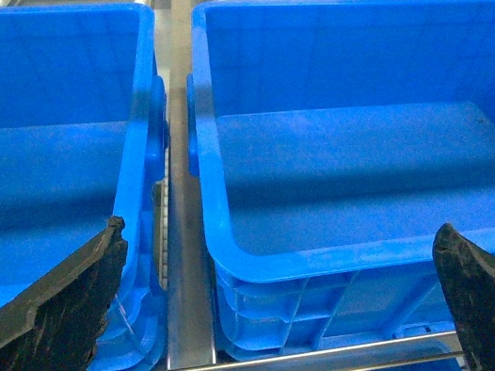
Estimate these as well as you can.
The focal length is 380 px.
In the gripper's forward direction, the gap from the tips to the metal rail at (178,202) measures 247mm.
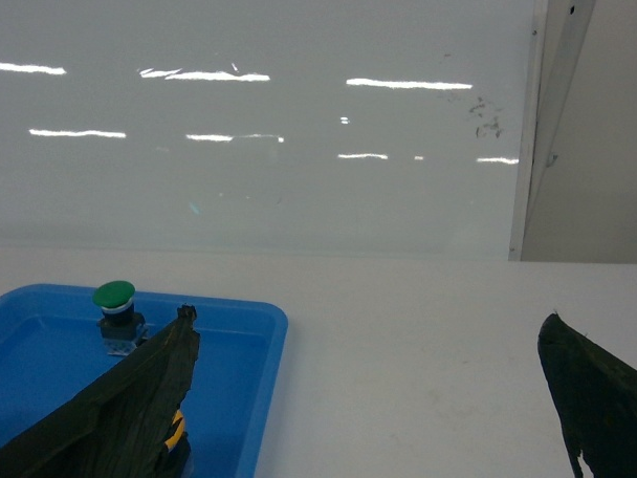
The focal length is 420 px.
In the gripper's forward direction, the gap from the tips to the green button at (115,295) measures 237mm.
